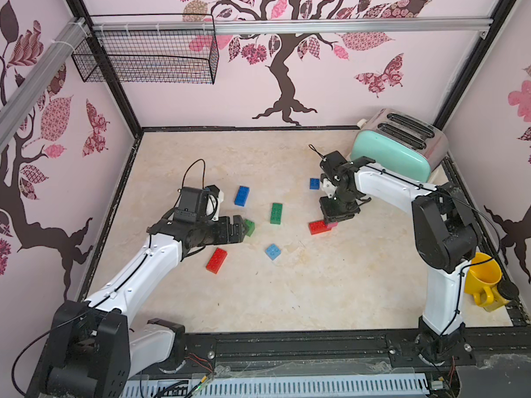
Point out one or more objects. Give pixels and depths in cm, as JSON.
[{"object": "red lego brick", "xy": [214, 264], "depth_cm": 88.3}, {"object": "long green lego brick", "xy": [275, 208], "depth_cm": 100.0}, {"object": "long blue lego brick", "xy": [241, 199], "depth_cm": 101.4}]
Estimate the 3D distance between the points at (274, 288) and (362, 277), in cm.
24.7
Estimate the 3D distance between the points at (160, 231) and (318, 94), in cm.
79.4
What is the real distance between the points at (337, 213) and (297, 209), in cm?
18.7
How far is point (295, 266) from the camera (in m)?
0.897
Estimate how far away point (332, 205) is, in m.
0.856
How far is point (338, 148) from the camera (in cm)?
118.3
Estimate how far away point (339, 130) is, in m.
1.220
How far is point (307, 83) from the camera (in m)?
1.150
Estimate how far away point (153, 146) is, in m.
1.234
